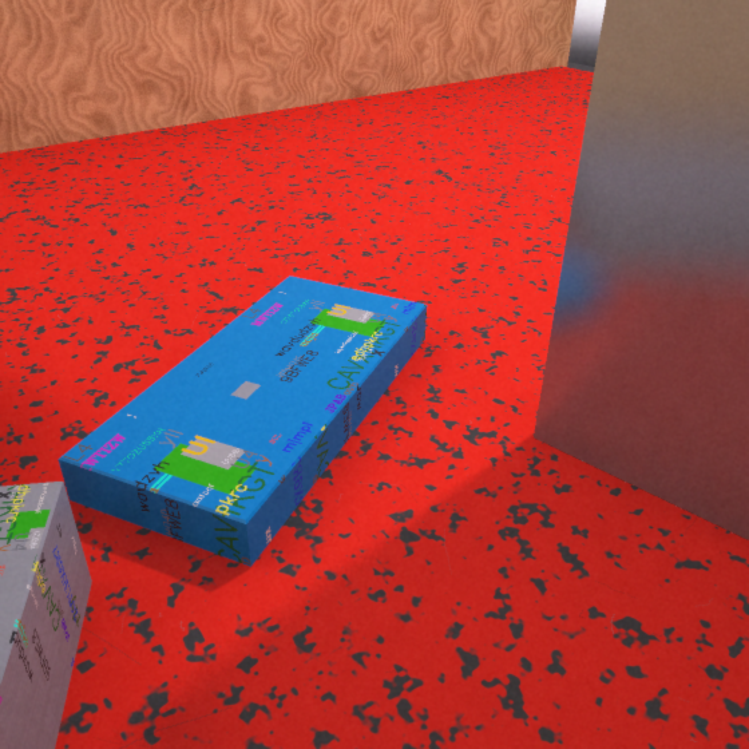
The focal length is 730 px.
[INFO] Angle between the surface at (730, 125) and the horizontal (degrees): 90 degrees
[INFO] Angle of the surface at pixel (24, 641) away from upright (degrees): 0 degrees
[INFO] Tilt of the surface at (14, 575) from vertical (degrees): 90 degrees
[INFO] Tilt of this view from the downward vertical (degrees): 57 degrees
